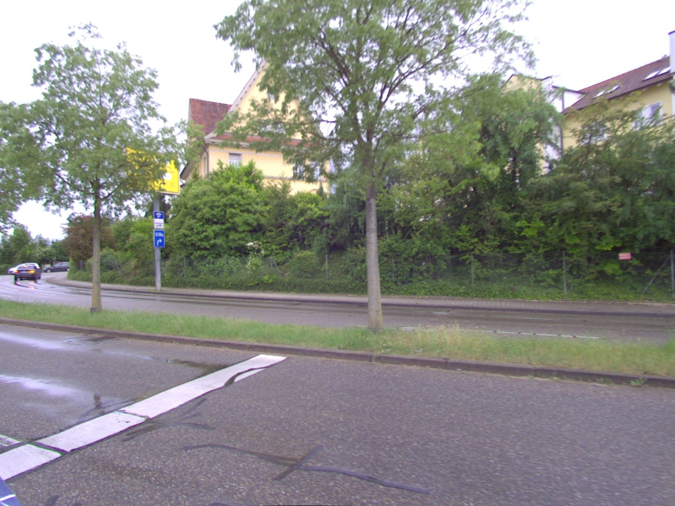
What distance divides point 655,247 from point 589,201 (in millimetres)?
2644

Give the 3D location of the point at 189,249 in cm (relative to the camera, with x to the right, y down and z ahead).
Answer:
(-815, -18, 2256)

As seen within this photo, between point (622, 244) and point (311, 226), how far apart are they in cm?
1269

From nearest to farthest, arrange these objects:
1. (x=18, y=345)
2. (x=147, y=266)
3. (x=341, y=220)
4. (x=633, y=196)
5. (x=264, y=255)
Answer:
1. (x=18, y=345)
2. (x=633, y=196)
3. (x=341, y=220)
4. (x=264, y=255)
5. (x=147, y=266)

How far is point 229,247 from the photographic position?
23.1 metres

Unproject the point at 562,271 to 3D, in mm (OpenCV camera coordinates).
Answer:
(8315, 674, 16337)

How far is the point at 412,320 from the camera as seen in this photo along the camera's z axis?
666 inches

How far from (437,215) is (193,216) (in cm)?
1377

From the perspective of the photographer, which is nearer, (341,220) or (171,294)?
(341,220)

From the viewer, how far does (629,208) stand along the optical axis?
47.2 feet

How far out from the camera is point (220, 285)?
2145 cm

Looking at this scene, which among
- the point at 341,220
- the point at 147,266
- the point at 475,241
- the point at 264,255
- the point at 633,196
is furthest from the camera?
the point at 147,266

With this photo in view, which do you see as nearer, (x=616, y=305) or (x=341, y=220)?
(x=616, y=305)

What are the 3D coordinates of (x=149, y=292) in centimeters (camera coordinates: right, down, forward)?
(-1143, 230, 2488)

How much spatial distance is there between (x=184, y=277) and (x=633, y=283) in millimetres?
20315

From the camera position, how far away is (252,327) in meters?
10.8

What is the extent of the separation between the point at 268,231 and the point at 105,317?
1247 centimetres

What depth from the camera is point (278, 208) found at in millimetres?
21430

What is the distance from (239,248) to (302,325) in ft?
41.5

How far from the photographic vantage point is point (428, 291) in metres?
16.7

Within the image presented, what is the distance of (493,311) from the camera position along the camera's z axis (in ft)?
47.7

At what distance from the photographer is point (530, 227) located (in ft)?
53.5

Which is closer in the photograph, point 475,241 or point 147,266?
point 475,241
